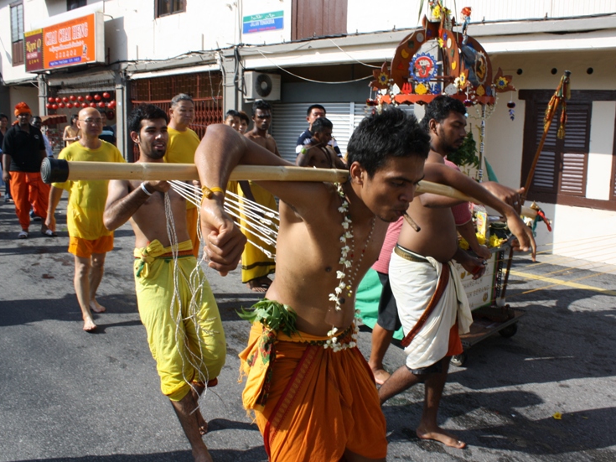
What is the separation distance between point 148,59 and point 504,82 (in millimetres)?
12001

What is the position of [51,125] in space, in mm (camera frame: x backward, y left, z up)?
(-20542, 9527, 3922)

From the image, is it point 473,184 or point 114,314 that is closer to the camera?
point 473,184

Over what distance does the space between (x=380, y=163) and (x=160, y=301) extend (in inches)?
69.7

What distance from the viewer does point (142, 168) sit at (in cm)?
167

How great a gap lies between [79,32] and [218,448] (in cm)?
1699

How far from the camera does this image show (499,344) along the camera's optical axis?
16.6 ft

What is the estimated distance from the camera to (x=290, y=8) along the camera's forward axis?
11167 mm

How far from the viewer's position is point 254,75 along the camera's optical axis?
467 inches

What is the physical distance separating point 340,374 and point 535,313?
420 centimetres

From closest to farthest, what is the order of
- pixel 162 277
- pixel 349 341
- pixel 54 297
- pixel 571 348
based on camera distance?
pixel 349 341 → pixel 162 277 → pixel 571 348 → pixel 54 297

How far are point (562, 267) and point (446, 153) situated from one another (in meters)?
5.18

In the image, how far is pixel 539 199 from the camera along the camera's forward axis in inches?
358

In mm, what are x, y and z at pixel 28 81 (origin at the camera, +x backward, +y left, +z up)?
(-22291, 11258, 6018)

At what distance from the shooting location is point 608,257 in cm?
830

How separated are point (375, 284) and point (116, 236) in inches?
227

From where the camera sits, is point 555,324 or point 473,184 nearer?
point 473,184

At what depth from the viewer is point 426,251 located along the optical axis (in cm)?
352

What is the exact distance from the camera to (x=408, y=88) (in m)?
5.87

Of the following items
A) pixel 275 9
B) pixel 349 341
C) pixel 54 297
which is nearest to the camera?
pixel 349 341

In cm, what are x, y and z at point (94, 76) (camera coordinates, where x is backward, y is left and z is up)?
(-1767, 682, 492)

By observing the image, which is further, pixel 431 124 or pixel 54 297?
pixel 54 297

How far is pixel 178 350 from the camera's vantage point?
10.3 feet
